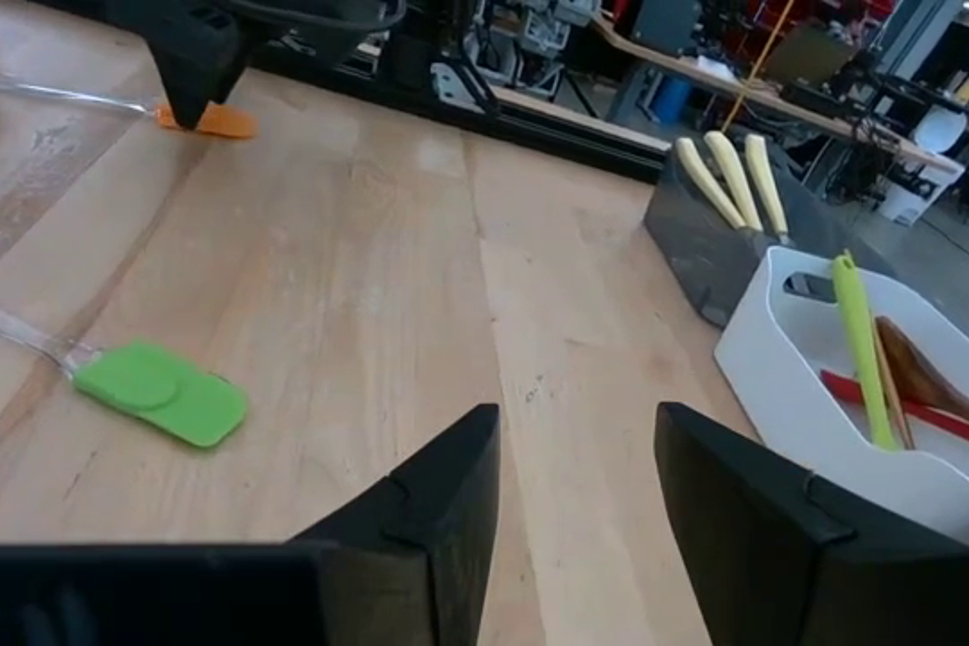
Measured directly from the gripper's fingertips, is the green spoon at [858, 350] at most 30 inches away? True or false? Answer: True
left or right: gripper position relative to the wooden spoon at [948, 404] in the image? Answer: left
